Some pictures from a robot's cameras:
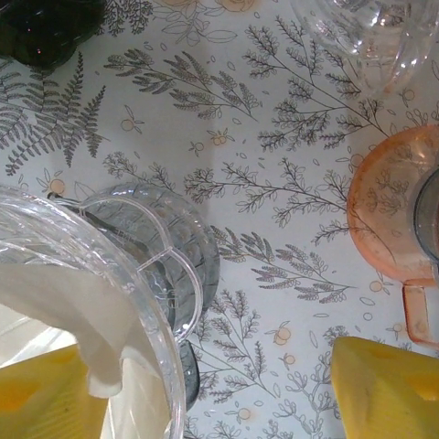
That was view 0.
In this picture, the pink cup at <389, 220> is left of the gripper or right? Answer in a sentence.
Relative to the end effector, the pink cup at <389, 220> falls on the right.

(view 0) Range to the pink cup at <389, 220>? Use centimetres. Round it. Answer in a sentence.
The image puts the pink cup at <389, 220> at a depth of 24 centimetres.

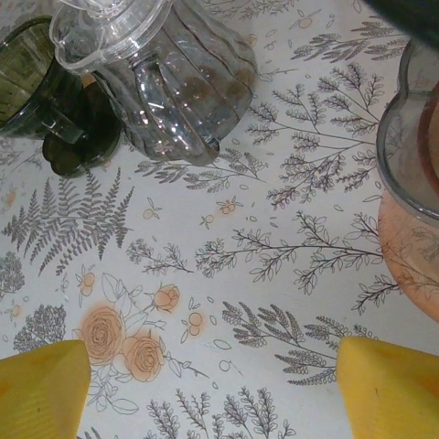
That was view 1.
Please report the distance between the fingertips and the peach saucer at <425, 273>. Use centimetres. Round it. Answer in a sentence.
The peach saucer at <425, 273> sits 12 centimetres from the gripper's fingertips.

